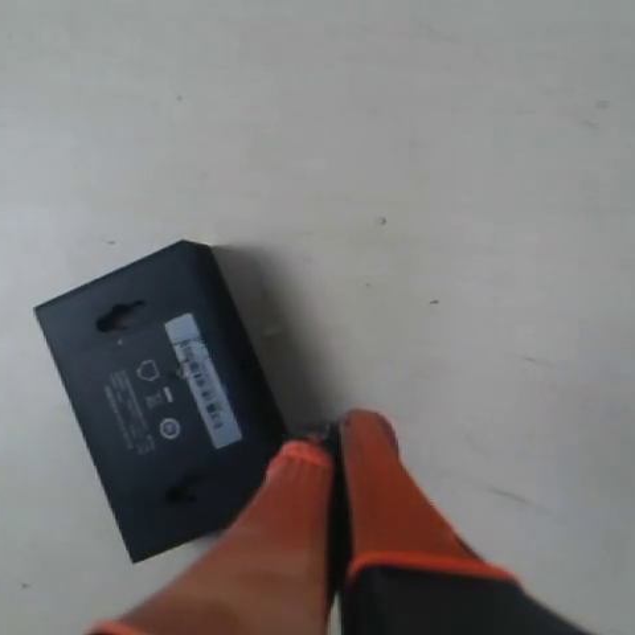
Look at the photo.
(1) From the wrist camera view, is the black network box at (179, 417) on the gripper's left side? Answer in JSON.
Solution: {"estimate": true}
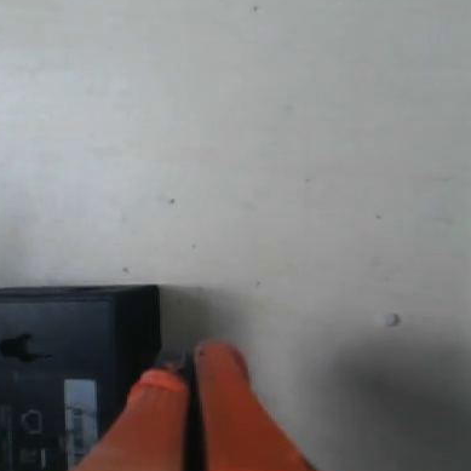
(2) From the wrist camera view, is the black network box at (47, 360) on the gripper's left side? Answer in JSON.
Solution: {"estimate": true}
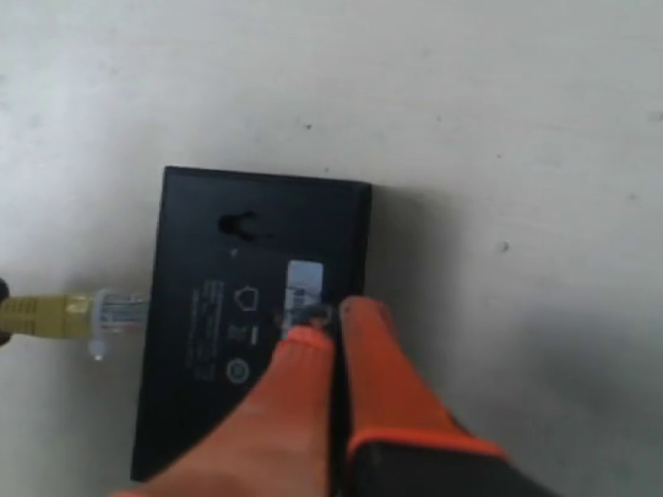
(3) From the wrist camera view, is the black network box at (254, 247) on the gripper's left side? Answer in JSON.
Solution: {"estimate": true}
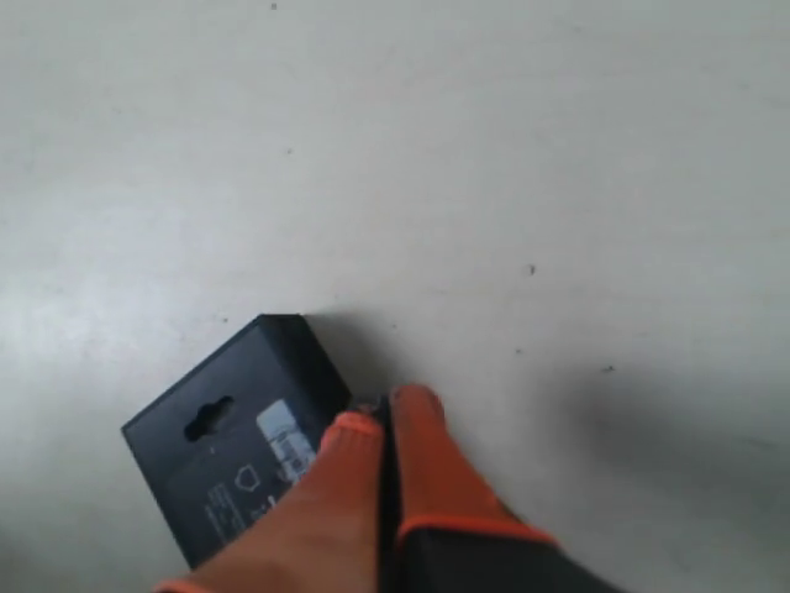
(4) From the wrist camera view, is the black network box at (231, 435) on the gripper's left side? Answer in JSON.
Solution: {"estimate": true}
